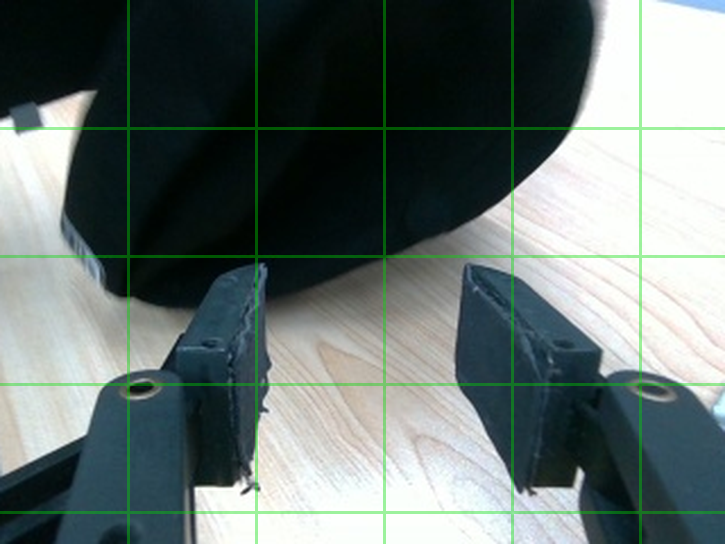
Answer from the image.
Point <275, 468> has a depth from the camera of 17.3 cm.
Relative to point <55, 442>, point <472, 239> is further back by 7.4 cm.
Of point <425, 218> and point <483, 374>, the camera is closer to point <483, 374>.
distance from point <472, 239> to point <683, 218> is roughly 10.5 cm
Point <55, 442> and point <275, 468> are 8.8 cm apart.
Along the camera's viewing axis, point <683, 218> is 25.9 cm out.
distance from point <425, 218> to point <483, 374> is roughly 13.1 cm
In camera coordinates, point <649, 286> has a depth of 22.8 cm.
